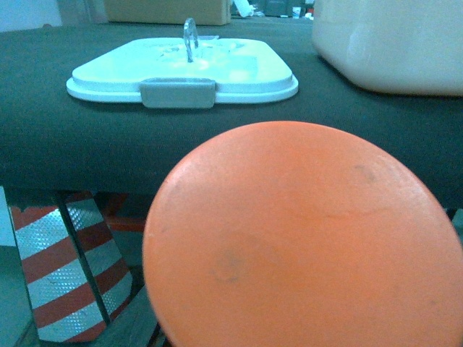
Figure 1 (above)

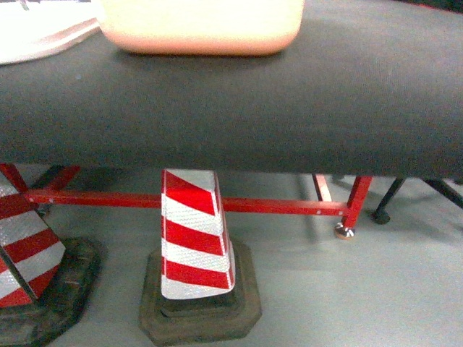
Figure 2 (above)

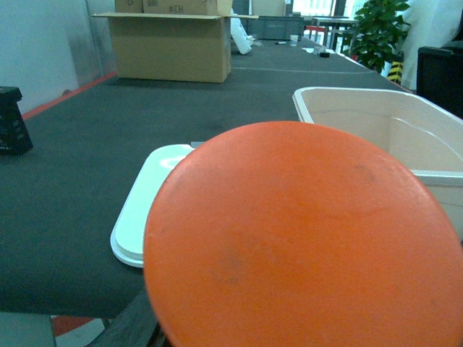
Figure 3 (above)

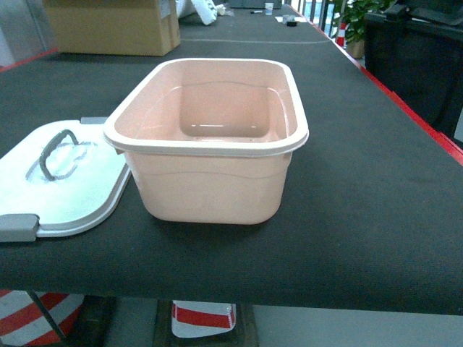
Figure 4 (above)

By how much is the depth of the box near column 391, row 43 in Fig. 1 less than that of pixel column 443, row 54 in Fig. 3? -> 0.785 m
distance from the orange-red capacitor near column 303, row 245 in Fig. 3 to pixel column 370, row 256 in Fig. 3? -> Around 0.015 m
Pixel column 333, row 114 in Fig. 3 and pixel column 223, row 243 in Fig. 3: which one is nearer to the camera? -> Pixel column 223, row 243 in Fig. 3
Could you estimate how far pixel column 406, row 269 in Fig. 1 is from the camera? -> Around 0.060 m
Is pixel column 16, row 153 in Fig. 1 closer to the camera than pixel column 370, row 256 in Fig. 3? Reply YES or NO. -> NO
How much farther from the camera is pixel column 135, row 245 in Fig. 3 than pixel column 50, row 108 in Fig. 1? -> 0.126 m
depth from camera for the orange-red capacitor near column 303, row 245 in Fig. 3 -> Around 0.065 m
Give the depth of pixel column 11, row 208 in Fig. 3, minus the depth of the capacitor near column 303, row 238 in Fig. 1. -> 0.401 m
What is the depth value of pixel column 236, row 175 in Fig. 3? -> Around 0.076 m
